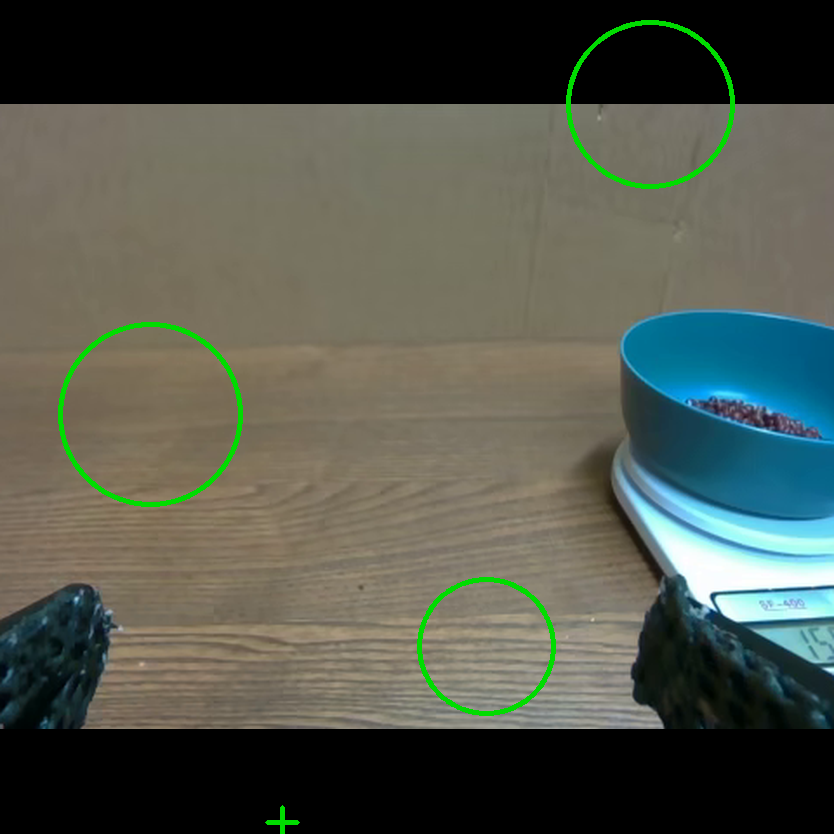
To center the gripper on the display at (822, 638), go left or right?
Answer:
Right.
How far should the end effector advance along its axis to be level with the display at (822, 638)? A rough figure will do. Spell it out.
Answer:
Twelve centimetres.
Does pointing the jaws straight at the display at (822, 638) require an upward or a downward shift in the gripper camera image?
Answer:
Down.
